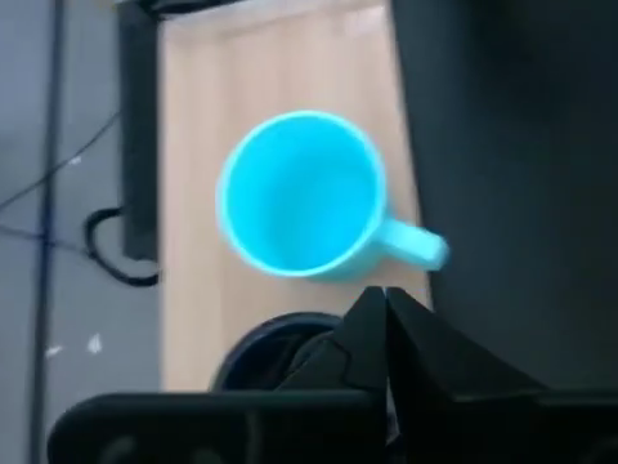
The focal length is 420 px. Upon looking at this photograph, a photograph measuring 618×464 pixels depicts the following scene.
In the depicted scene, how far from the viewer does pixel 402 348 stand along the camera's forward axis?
81 mm

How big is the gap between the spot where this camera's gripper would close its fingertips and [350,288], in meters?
0.18

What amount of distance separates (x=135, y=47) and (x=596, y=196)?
0.98 metres

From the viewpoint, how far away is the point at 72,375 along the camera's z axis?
1.49 metres

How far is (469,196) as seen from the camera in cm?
28.2

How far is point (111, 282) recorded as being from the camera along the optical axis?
1516 mm

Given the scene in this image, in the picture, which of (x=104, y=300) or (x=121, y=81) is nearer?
(x=121, y=81)

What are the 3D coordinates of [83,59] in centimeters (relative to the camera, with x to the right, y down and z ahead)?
(-90.1, -68.9, 175.4)

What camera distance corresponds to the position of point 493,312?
0.26 metres

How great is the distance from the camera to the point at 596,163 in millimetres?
261

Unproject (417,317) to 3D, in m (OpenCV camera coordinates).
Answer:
(0.022, 0.017, 0.083)

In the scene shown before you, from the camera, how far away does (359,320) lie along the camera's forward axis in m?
0.08

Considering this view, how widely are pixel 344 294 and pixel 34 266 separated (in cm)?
170.8

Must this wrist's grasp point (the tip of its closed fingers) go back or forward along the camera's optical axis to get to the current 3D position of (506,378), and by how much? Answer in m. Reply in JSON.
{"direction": "back", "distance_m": 0.050}

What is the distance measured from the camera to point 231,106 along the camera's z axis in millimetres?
344

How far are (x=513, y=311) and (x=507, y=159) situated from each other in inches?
4.12

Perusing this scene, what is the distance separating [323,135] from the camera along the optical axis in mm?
235

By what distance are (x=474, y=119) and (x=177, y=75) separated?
0.805ft

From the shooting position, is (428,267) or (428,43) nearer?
(428,267)

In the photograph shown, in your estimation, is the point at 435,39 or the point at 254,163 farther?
the point at 435,39

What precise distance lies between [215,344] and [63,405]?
1.49 metres

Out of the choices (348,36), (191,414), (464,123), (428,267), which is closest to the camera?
(191,414)

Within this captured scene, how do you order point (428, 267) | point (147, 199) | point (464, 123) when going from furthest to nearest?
point (147, 199), point (464, 123), point (428, 267)

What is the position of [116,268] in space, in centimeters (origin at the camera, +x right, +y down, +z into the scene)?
(-55.7, 10.7, 126.6)

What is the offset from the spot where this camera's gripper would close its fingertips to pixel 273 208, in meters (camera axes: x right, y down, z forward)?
(-0.041, -0.035, 0.153)

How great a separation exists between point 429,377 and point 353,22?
325 millimetres

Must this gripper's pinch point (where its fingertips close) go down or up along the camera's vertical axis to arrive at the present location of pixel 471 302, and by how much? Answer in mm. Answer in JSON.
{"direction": "down", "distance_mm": 26}
